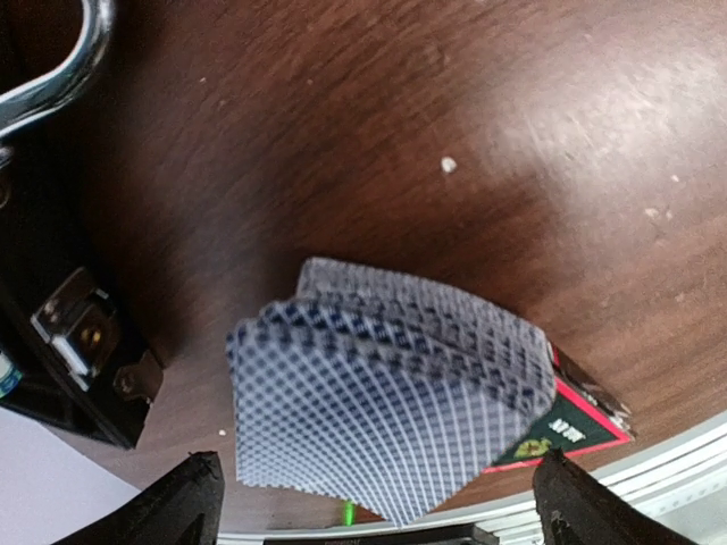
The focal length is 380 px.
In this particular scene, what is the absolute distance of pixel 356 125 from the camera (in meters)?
0.066

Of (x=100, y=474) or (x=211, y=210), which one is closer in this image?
(x=211, y=210)

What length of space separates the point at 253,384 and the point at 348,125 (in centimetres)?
5.5

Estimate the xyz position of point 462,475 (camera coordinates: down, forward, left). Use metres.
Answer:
(0.048, 0.086, -0.022)

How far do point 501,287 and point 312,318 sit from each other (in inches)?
1.79

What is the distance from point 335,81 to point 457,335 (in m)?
0.054

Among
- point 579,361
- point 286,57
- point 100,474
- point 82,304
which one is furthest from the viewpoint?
point 100,474

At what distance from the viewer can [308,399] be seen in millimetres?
76

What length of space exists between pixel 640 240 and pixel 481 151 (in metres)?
0.045

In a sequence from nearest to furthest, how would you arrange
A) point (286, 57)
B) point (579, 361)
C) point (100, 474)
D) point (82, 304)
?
point (286, 57) → point (82, 304) → point (579, 361) → point (100, 474)

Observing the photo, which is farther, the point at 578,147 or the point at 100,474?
the point at 100,474

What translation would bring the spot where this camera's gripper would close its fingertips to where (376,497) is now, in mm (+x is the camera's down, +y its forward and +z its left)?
(14, 12, 0)

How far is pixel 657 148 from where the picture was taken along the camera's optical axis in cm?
6.0

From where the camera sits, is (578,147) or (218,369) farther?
(218,369)

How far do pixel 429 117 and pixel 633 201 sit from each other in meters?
0.048

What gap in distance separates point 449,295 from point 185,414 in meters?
0.126

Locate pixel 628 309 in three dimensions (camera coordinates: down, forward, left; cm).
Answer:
(0.7, 8.7, -6.8)

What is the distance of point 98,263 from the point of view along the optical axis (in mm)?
90

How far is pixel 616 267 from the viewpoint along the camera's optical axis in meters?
0.080

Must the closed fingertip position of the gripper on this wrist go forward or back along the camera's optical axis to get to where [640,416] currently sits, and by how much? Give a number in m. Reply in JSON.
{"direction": "forward", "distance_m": 0.026}

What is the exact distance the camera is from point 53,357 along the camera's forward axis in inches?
2.83

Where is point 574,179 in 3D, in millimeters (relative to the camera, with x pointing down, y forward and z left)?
(-21, 68, -40)

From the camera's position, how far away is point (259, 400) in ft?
0.257

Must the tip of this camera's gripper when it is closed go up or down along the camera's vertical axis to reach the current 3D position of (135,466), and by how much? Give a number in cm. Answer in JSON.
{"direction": "down", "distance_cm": 7.4}

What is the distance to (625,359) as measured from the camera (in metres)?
0.099

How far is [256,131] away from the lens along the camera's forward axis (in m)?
0.068

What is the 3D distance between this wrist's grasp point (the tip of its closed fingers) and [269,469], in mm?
34
